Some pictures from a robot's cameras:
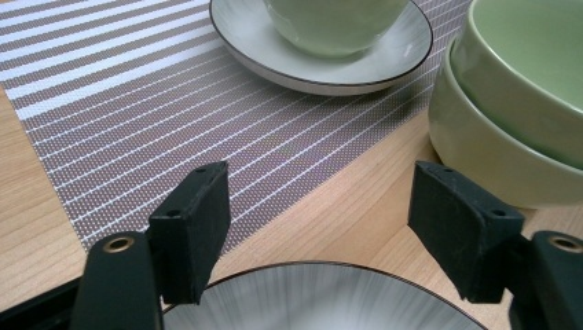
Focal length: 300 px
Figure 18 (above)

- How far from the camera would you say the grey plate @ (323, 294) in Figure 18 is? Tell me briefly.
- Roughly 12.1 centimetres from the viewpoint.
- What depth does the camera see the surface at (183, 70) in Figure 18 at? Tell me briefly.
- I'd estimate 23.1 centimetres.
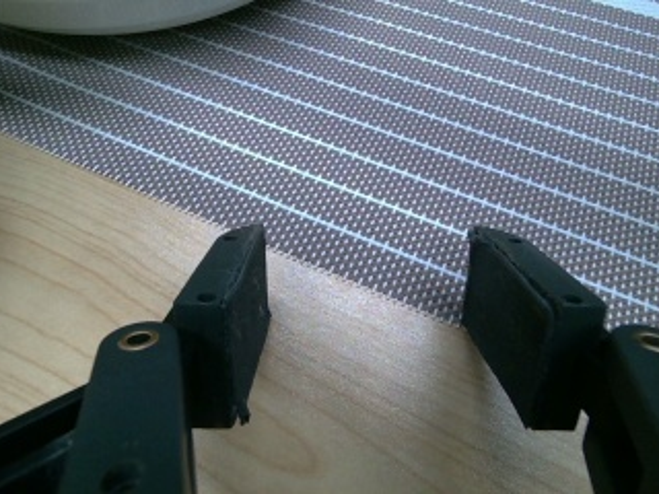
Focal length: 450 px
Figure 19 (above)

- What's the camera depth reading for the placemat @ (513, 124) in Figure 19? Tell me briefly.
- Looks like 14.1 centimetres.
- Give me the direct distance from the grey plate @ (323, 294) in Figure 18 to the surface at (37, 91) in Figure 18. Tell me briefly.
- About 23.0 centimetres, straight-line.
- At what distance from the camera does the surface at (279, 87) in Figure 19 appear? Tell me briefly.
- Roughly 14.8 centimetres from the viewpoint.
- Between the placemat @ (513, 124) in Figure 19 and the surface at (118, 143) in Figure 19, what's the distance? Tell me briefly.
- Somewhere around 12.2 centimetres.
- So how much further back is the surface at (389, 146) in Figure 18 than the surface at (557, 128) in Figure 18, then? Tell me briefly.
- It's 8.8 centimetres deeper.
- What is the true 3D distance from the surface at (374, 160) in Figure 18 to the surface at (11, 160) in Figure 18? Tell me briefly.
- Around 21.9 centimetres, point to point.
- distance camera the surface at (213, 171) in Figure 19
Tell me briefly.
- About 13.0 centimetres from the camera.
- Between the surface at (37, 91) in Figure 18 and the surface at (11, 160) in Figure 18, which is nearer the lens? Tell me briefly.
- The surface at (11, 160) in Figure 18, by the look of it.
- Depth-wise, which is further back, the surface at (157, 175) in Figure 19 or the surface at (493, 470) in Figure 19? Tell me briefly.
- It's the surface at (157, 175) in Figure 19.
